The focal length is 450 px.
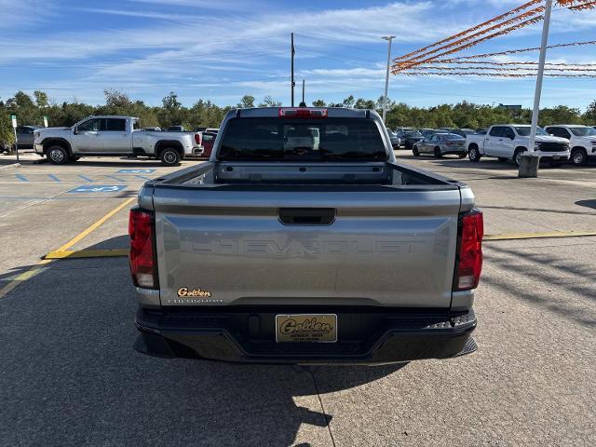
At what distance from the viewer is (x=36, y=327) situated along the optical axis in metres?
4.09

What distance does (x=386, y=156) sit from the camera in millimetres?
4305

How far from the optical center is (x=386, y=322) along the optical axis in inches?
99.3

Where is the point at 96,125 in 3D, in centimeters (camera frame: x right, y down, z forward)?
(-907, -442, 2034)

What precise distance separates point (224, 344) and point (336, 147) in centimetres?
250

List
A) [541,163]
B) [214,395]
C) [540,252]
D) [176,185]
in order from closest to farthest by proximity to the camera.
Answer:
[176,185] → [214,395] → [540,252] → [541,163]

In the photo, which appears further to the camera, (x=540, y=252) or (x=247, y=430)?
(x=540, y=252)

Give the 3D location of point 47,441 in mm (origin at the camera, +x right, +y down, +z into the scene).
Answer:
(-1443, 1261, 2609)

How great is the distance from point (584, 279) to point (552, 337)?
1941 millimetres

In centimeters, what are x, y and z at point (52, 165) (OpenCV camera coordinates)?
(-1103, -262, 2031)

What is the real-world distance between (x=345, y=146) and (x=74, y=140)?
62.9 ft

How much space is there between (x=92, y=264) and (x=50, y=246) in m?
1.40

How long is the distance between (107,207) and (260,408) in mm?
8416

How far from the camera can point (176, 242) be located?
2420 millimetres

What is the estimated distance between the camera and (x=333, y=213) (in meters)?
2.41

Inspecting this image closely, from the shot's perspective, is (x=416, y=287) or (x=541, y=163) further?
(x=541, y=163)

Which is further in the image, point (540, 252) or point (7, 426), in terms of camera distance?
point (540, 252)

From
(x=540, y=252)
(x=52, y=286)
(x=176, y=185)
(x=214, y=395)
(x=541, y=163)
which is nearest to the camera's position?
(x=176, y=185)

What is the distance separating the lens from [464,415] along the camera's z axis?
2.89 metres

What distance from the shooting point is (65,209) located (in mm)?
9820

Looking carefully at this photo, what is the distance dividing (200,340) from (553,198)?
1215 centimetres

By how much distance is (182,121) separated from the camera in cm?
7069

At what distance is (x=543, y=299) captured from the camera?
4.86m
